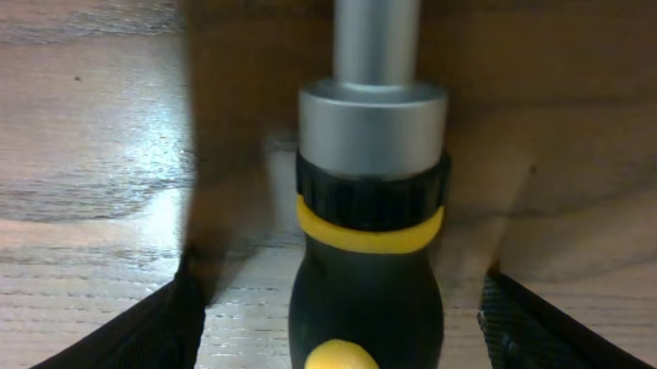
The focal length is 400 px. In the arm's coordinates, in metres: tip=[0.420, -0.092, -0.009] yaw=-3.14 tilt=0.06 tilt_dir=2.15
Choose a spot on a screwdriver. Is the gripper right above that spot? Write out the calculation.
Screwdriver: at (365, 314)
Where the gripper would land: (338, 296)
Error right in the image ≈ 0.004 m
Error up in the image ≈ 0.023 m, ignoring height (the point only appears below the landing spot because of the viewpoint)
Image right, in the arm's axes = (cos(yaw), sin(yaw)) = (cos(-3.14), sin(-3.14)) = (-1.000, -0.002)
Image up, in the arm's axes = (-sin(yaw), cos(yaw)) = (0.002, -1.000)
Move = error right × image right + error up × image up = 0.004 × (-1.000, -0.002) + 0.023 × (0.002, -1.000) = (-0.004, -0.023) m
New position = tip + move = (0.420, -0.092) + (-0.004, -0.023) = (0.416, -0.115) m
Length of the move = √((-0.004)² + (-0.023)²) = 0.023 m
Lined up (within 0.02 m)? 0.023 ≥ 0.02, so no
